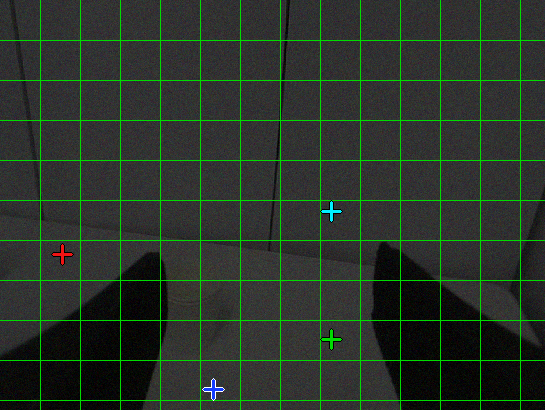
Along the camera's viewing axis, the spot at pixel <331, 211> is sixty-eight centimetres out.
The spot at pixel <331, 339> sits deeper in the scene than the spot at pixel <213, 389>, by eight centimetres.
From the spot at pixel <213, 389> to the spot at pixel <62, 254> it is thirty-five centimetres.
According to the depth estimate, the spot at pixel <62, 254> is sixty-five centimetres from the camera.
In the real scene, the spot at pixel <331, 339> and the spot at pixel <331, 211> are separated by twenty-one centimetres, point to point.
